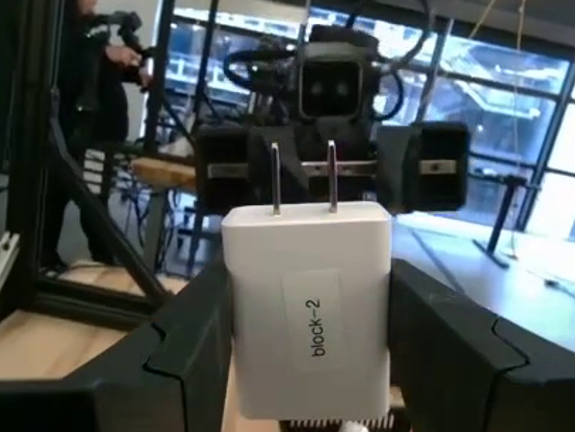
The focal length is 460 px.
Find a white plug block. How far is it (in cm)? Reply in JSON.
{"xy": [308, 254], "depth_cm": 9.8}
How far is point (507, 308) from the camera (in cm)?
299.9
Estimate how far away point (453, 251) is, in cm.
396.1
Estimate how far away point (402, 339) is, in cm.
8.9
